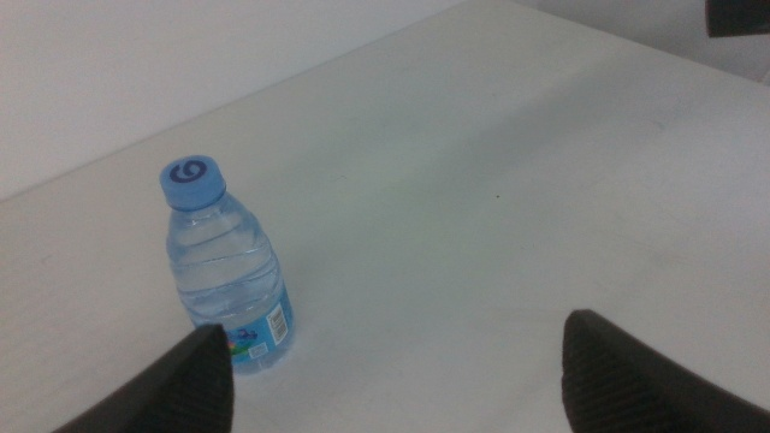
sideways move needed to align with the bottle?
Just about 0.096 m left.
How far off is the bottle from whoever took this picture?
0.314 m or so.
